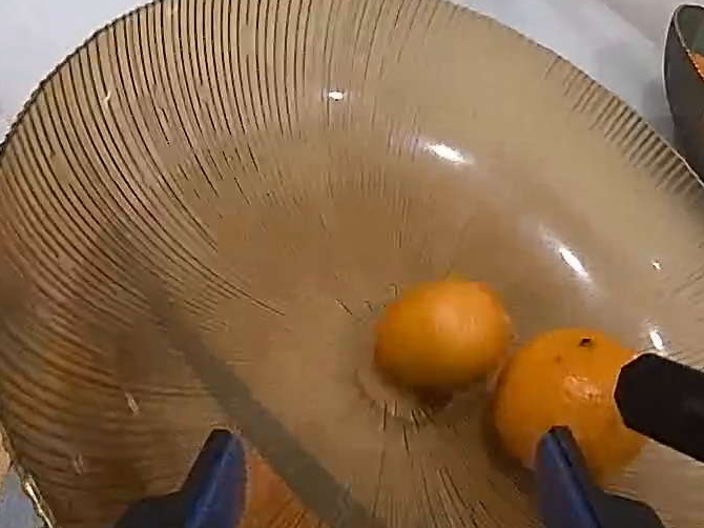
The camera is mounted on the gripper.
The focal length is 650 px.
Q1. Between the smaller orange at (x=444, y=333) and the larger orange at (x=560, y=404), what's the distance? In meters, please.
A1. 0.042 m

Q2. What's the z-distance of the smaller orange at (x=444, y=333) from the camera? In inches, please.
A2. 7.8 in

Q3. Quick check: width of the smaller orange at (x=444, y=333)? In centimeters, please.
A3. 4.5 cm

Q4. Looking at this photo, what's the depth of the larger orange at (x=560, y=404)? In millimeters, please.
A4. 194 mm

